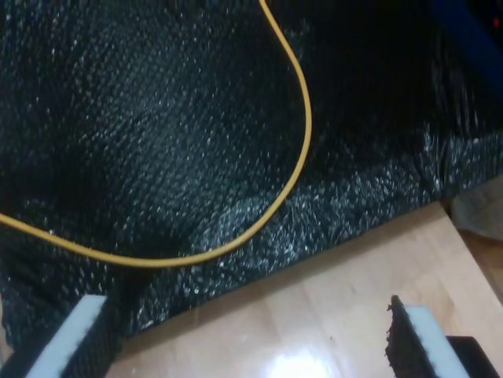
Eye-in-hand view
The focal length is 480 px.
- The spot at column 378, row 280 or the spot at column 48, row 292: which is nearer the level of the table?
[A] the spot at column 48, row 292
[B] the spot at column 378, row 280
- B
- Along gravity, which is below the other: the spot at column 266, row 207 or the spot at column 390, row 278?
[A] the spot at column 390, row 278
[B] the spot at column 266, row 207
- A
